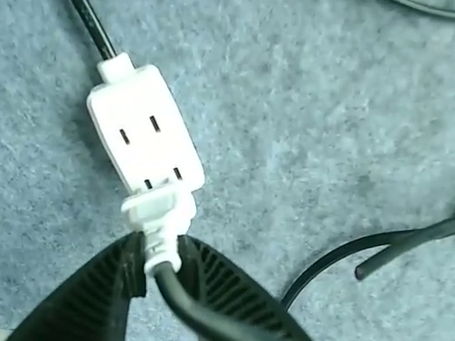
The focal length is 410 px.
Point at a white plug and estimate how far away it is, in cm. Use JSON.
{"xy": [140, 127], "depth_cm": 14.7}
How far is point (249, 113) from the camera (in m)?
0.163
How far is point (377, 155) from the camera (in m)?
0.171
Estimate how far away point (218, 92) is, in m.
0.159
